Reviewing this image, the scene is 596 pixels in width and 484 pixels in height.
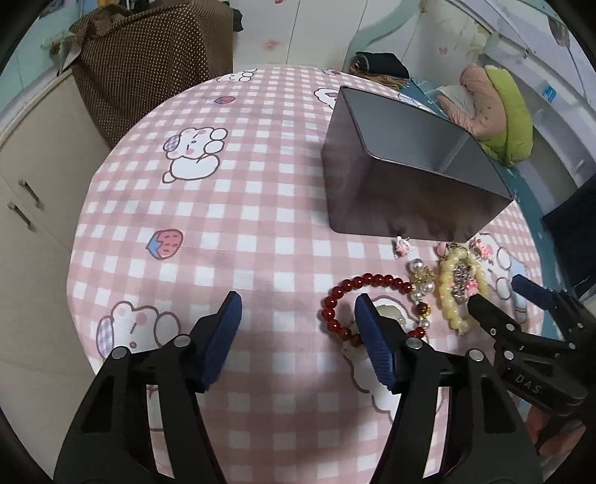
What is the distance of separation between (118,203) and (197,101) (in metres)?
0.169

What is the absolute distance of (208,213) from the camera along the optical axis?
0.149 metres

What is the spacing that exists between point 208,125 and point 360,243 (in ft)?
0.612

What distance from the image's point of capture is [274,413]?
0.310 feet

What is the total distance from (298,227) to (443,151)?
0.177 metres

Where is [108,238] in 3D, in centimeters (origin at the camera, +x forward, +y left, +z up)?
(12.5, 13.9, 0.1)

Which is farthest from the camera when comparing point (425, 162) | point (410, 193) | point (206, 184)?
point (425, 162)

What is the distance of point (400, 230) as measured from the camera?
0.155 metres

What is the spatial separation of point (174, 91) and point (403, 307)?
764mm

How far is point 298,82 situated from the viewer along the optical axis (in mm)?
284

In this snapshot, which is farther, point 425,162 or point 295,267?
point 425,162

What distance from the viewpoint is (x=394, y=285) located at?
14.0cm

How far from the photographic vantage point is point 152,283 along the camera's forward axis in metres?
0.118

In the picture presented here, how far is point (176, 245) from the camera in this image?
0.134m

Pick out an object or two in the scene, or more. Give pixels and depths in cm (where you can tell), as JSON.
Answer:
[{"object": "brown dotted bag", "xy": [149, 63]}, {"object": "round pink checked table", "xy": [238, 209], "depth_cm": 15.5}, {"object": "cream cabinet", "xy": [34, 175]}, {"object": "yellow bead bracelet", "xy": [452, 298]}, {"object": "grey open box", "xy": [405, 175], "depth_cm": 10.9}, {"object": "red bead bracelet", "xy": [335, 302]}]

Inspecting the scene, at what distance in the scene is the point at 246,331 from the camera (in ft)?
0.380

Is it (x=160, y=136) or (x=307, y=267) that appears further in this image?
(x=160, y=136)

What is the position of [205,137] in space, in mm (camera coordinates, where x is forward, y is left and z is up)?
(191, 89, 99)
